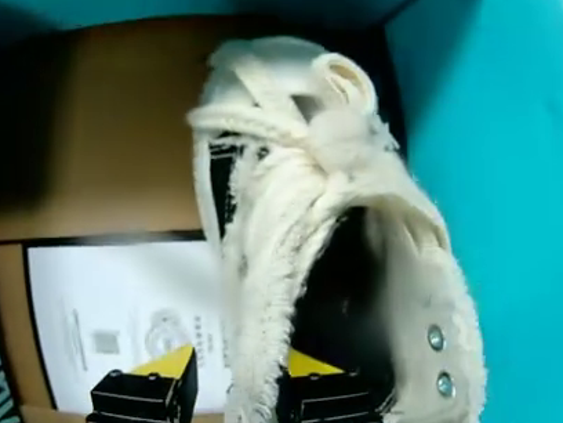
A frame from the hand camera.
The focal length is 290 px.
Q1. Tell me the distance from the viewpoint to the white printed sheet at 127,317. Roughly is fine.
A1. Close to 14 cm.

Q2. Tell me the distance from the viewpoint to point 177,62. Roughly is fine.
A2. Close to 15 cm.

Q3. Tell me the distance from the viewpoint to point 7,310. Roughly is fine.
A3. Close to 11 cm.

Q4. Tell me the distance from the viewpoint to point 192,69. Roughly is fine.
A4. Close to 15 cm.

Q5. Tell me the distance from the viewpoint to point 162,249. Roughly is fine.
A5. Close to 14 cm.

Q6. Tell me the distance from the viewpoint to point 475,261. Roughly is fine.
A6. Close to 12 cm.

